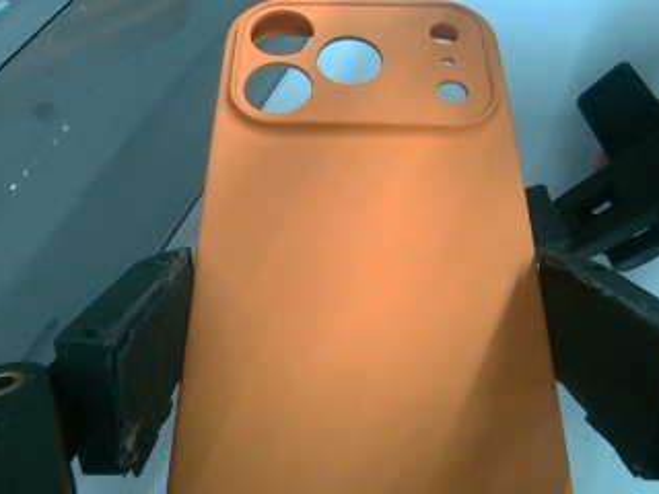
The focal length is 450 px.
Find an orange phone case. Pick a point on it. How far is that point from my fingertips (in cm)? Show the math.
Where the fingertips would meet: at (363, 276), depth ≈ 11.4 cm
Orange phone case: at (369, 383), depth ≈ 8.3 cm
Ahead = object depth − fingertip depth = 8.3 − 11.4 = -3.1 cm
Right of the fingertips ≈ -0.1 cm
Down from the fingertips ≈ 1.8 cm
Distance = √(ahead² + right² + down²) = √((-3.1)² + (-0.1)² + 1.8²) = 3.6 cm
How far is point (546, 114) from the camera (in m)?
0.210
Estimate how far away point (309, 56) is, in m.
0.110
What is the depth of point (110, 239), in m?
0.171
